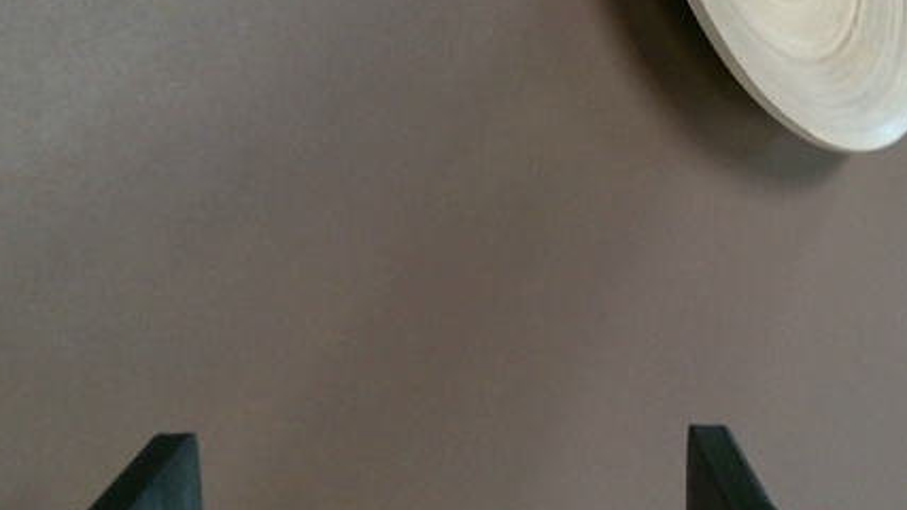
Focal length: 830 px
| Camera frame vertical offset sign from the gripper axis for the plate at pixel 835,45 | up |
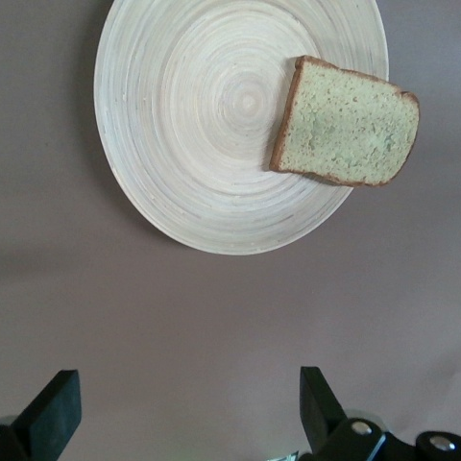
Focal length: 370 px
| Camera frame vertical offset sign from the gripper axis for the bread | up |
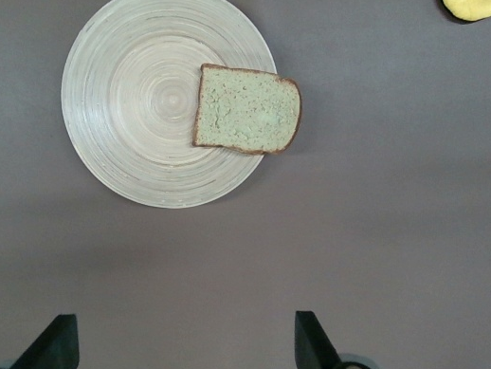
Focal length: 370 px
| Camera frame vertical offset sign from the gripper axis for the bread at pixel 249,109 | up |
